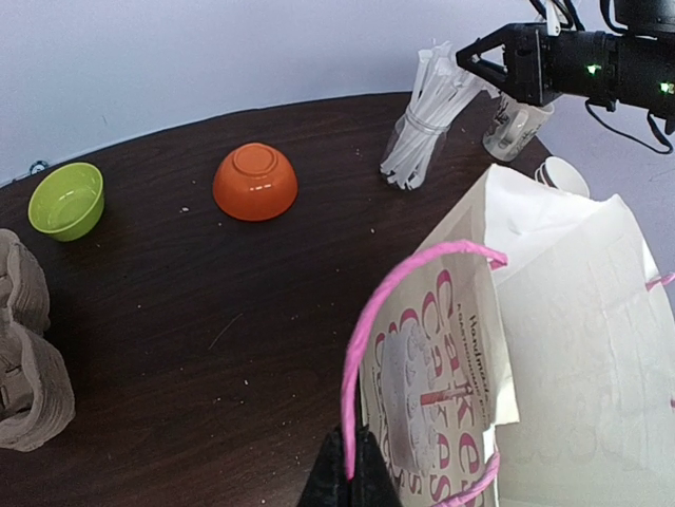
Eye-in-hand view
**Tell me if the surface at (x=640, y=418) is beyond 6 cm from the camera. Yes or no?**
Yes

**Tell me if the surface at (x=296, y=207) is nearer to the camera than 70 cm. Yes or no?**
Yes

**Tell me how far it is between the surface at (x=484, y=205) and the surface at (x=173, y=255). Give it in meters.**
~0.370 m

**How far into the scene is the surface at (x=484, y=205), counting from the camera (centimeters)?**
It's 15.1 cm away.

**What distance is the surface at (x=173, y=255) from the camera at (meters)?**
Close to 0.399 m.

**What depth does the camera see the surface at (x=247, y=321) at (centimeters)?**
Depth: 38.1 cm.

